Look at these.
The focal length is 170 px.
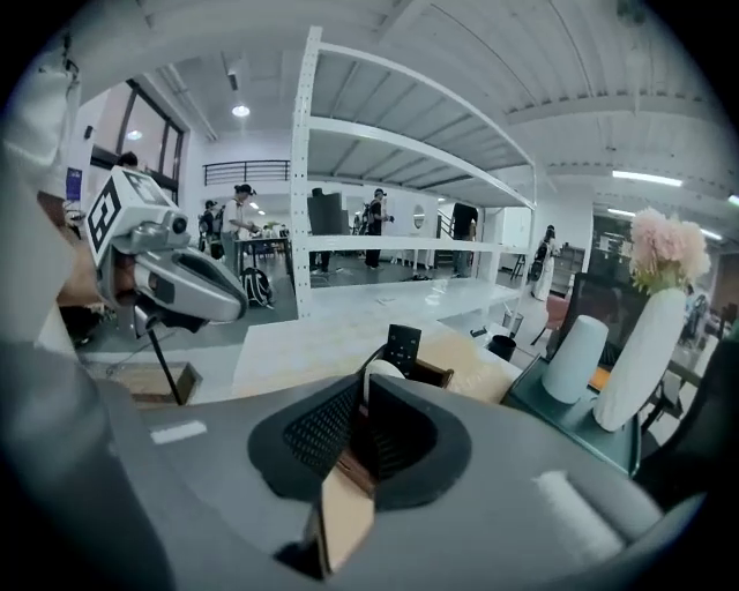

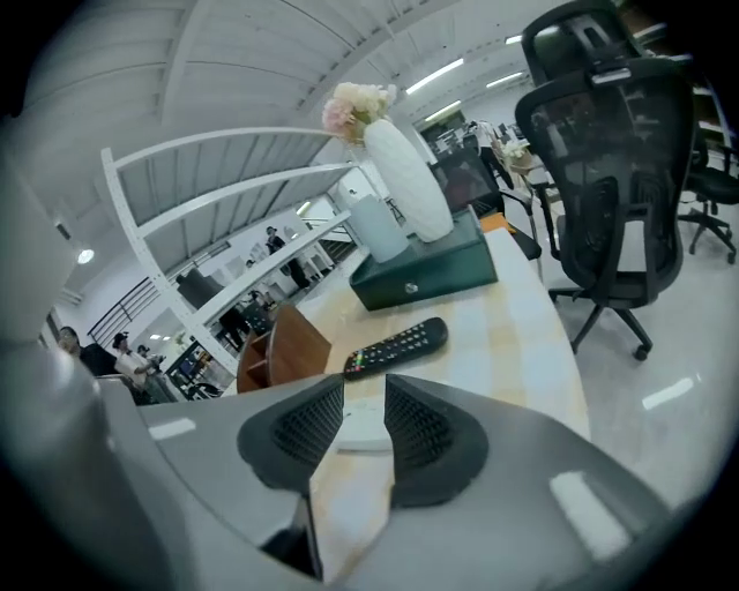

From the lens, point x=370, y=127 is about 0.7 feet away.
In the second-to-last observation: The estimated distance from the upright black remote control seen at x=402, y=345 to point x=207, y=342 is 5.3 feet.
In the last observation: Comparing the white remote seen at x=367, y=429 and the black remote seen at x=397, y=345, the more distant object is the black remote.
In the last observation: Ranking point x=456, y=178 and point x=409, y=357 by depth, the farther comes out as point x=456, y=178.
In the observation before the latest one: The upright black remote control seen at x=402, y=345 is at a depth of 0.7 feet.
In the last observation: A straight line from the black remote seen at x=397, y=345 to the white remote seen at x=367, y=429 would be 0.3 feet long.
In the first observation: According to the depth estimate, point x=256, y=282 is 5.5 feet from the camera.
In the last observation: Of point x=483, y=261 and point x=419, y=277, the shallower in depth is point x=483, y=261.
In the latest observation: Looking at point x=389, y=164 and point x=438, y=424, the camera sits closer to point x=438, y=424.
